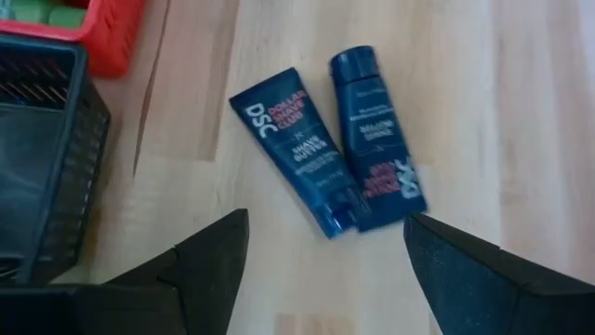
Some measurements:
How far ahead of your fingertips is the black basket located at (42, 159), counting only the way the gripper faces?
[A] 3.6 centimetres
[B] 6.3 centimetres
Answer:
[B] 6.3 centimetres
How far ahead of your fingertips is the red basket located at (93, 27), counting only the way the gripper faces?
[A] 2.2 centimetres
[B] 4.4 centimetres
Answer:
[B] 4.4 centimetres
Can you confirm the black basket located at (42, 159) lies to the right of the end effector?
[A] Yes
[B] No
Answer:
[B] No
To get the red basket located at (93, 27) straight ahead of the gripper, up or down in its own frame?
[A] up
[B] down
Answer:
[A] up
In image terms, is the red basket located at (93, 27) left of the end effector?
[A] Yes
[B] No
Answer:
[A] Yes
